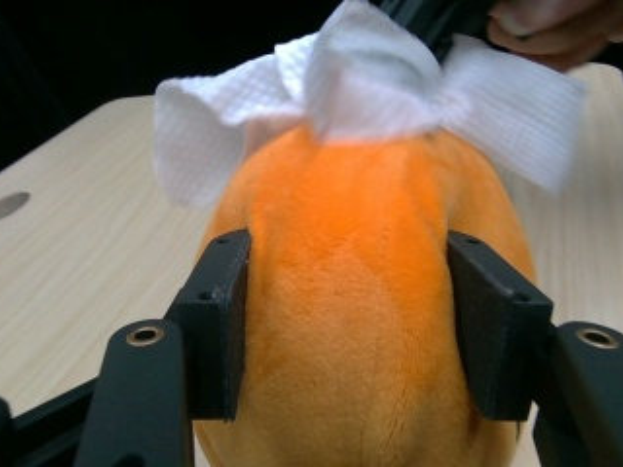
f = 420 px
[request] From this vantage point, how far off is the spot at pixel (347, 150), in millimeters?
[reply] It's 120 mm away.
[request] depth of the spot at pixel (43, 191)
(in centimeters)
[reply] Looks like 39.8 cm.
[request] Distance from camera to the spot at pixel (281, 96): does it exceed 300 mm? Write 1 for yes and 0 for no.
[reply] 0
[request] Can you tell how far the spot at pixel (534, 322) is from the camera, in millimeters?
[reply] About 68 mm.
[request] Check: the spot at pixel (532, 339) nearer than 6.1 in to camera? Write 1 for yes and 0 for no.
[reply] 1
